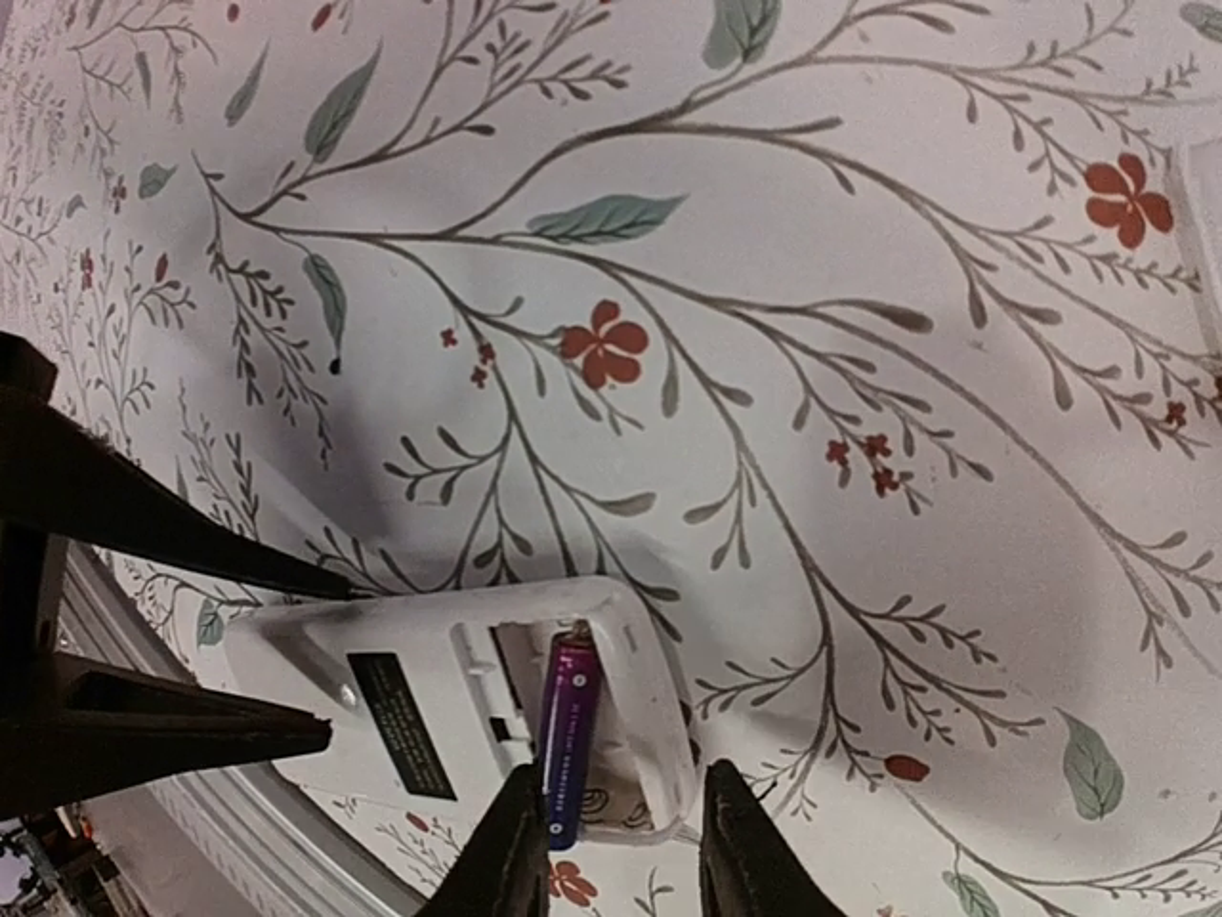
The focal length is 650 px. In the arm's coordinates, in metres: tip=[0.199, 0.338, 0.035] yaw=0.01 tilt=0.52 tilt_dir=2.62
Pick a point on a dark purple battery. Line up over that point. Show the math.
Dark purple battery: pixel (575, 677)
Where the gripper would land: (659, 740)
Error right in the picture ≈ -0.014 m
Error up in the picture ≈ 0.011 m
Picture right, in the arm's axes = (cos(yaw), sin(yaw)) = (cos(0.01), sin(0.01)) = (1.000, 0.010)
Picture up, in the arm's axes = (-sin(yaw), cos(yaw)) = (-0.010, 1.000)
Move = error right × picture right + error up × picture up = -0.014 × (1.000, 0.010) + 0.011 × (-0.010, 1.000) = (-0.014, 0.011) m
New position = tip + move = (0.199, 0.338) + (-0.014, 0.011) = (0.185, 0.349) m
Length of the move = √((-0.014)² + 0.011²) = 0.018 m
Lined up already (within 0.02 m)? 0.018 < 0.02, so yes
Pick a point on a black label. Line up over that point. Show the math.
Black label: pixel (379, 673)
Where the gripper would land: (659, 740)
Error right in the picture ≈ -0.060 m
Error up in the picture ≈ 0.002 m
Picture right, in the arm's axes = (cos(yaw), sin(yaw)) = (cos(0.01), sin(0.01)) = (1.000, 0.010)
Picture up, in the arm's axes = (-sin(yaw), cos(yaw)) = (-0.010, 1.000)
Move = error right × picture right + error up × picture up = -0.060 × (1.000, 0.010) + 0.002 × (-0.010, 1.000) = (-0.060, 0.001) m
New position = tip + move = (0.199, 0.338) + (-0.060, 0.001) = (0.139, 0.339) m
Length of the move = √((-0.060)² + 0.001²) = 0.060 m
Lined up already (within 0.02 m)? 0.060 ≥ 0.02, so no
